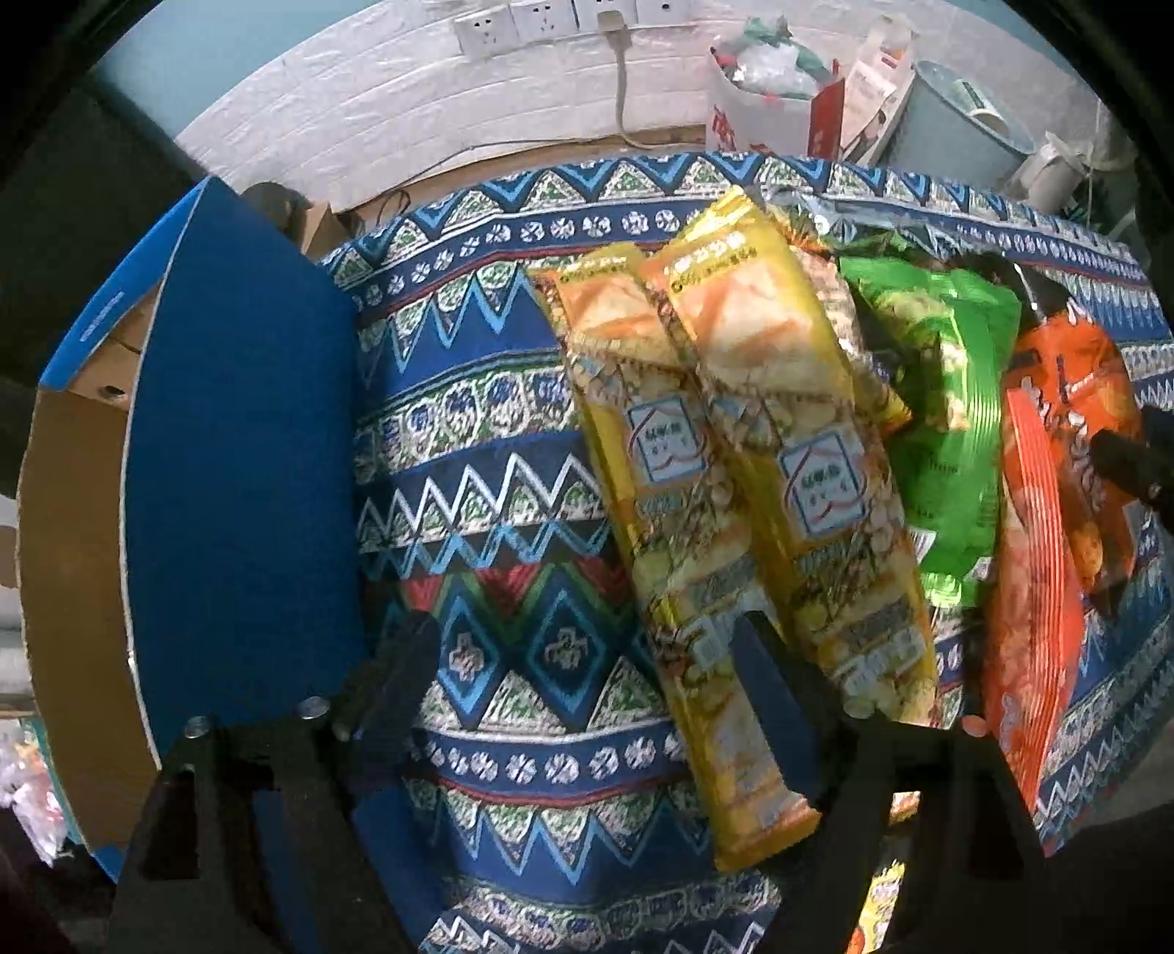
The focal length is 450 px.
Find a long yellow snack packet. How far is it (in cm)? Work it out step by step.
Location: (674, 508)
Edge pixels: (630, 571), (750, 533)
Apparent size = √((750 − 630)² + (571 − 533)²) = 126 px
Actual size ≈ 3.4 cm
Distance = focal length × actual size / apparent size = 450 × 3.4 / 126 = 12.1 cm
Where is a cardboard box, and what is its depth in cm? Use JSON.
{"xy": [743, 120], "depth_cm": 41.4}
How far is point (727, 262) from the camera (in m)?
0.101
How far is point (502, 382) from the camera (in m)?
0.156
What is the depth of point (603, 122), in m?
0.571
